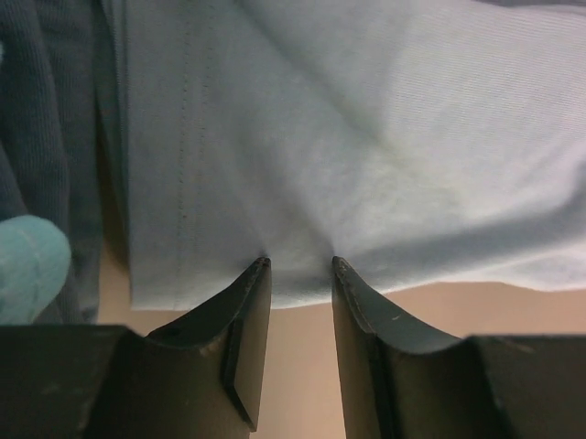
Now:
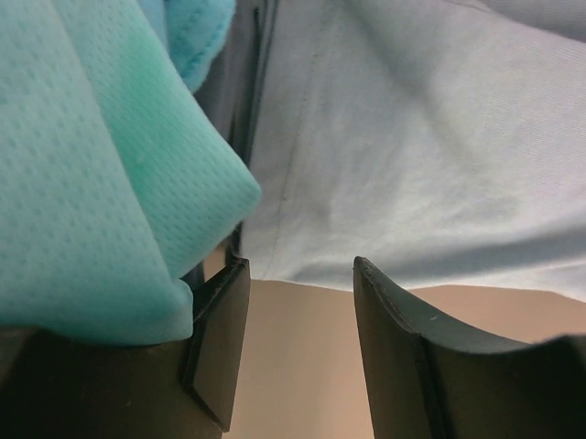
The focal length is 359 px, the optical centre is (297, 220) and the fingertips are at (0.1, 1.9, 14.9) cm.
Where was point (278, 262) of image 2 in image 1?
[188, 291]
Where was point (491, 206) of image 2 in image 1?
[426, 198]
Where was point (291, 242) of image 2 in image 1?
[200, 268]
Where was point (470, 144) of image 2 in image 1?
[387, 138]
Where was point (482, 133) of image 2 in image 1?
[399, 124]
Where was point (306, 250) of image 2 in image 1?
[220, 274]
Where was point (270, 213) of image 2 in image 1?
[166, 235]
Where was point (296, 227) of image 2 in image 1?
[204, 248]
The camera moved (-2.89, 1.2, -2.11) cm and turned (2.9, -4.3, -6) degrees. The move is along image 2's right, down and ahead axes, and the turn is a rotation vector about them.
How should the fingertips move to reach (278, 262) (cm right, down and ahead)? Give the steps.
Match in image 1: (188, 291)
Lens distortion: small
Corrected for the turn = (188, 291) rotated by (-2.9, 4.3, 6) degrees = (208, 298)
Disparity in x = 208 - 278 = -70 px
Pixels from centre = 208 - 297 = -89 px
Depth = (focal length * move right - pixels from centre * move ahead) / disparity = (359 * (-2.89) - (-89) * (-2.11)) / (-70) = (-1037.51 - 187.79) / (-70) = -1225.3 / (-70) = 17.5 cm
Right of the camera = (x - centre x) * depth / focal length = (278 - 297) * 17.5 / 359 = -0.9 cm
Down from the camera = (y - centre y) * depth / focal length = (262 - 220) * 17.5 / 359 = 2.0 cm
Offset = (right, down, depth) - fingertips = (-0.9, 2.0, 17.5) - (0.1, 1.9, 14.9) = (-1.0, 0.1, 2.6) cm
Between the fingers? no
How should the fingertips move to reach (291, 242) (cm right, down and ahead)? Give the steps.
Match in image 1: (200, 268)
Lens distortion: small
Corrected for the turn = (200, 268) rotated by (-2.9, 4.3, 6) degrees = (222, 277)
Disparity in x = 222 - 291 = -69 px
Pixels from centre = 222 - 297 = -75 px
Depth = (focal length * move right - pixels from centre * move ahead) / disparity = (359 * (-2.89) - (-75) * (-2.11)) / (-69) = (-1037.51 - 158.25) / (-69) = -1195.76 / (-69) = 17.3 cm
Right of the camera = (x - centre x) * depth / focal length = (291 - 297) * 17.3 / 359 = -0.3 cm
Down from the camera = (y - centre y) * depth / focal length = (242 - 220) * 17.3 / 359 = 1.1 cm
Offset = (right, down, depth) - fingertips = (-0.3, 1.1, 17.3) - (0.1, 1.9, 14.9) = (-0.4, -0.8, 2.4) cm
Between the fingers? no
